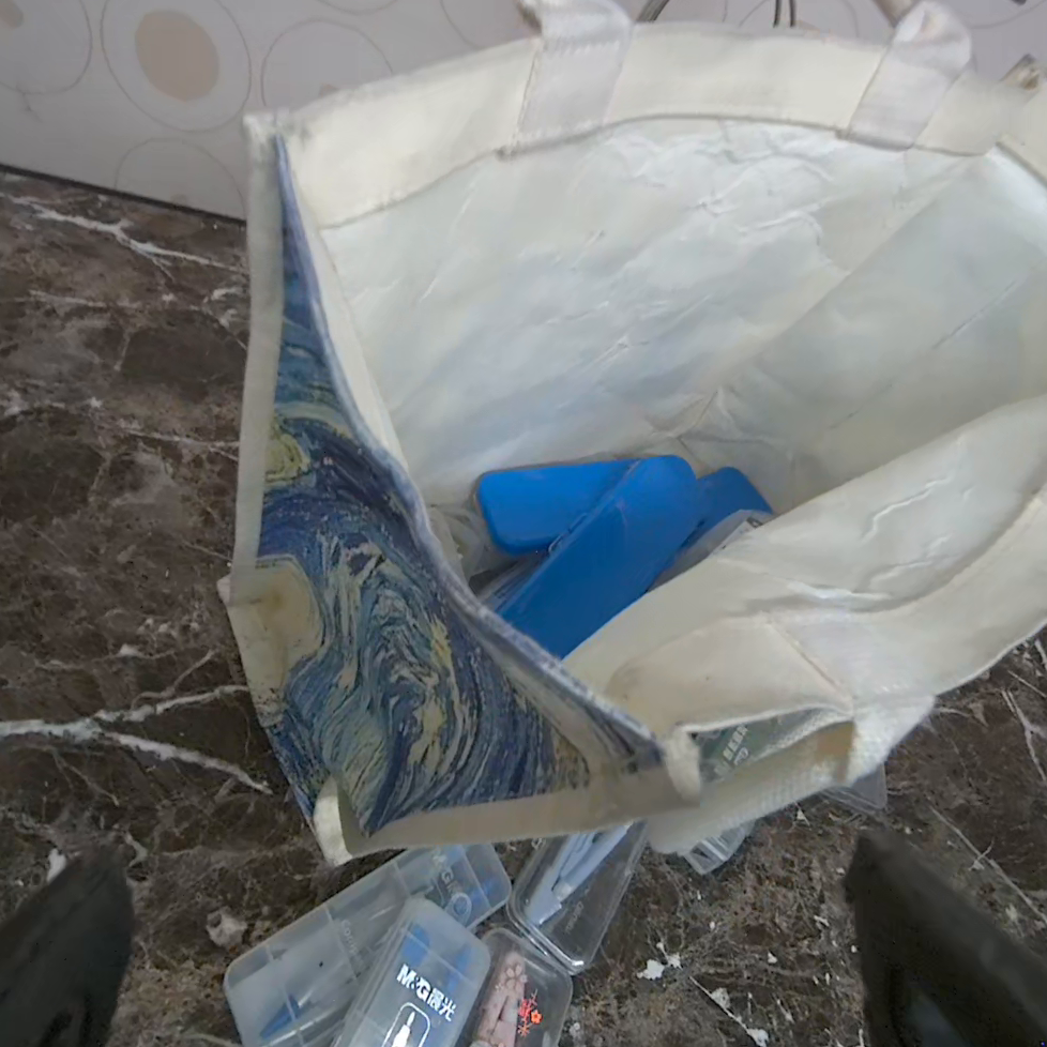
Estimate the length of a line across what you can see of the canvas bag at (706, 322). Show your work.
Real size ≈ 41.4 cm
Edge pixels: (287, 771), (969, 43)
Size in the image = √((969 − 287)² + (771 − 43)²) = 998 px
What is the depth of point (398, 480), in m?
0.14
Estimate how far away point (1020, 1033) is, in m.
0.07
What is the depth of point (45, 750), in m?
0.33
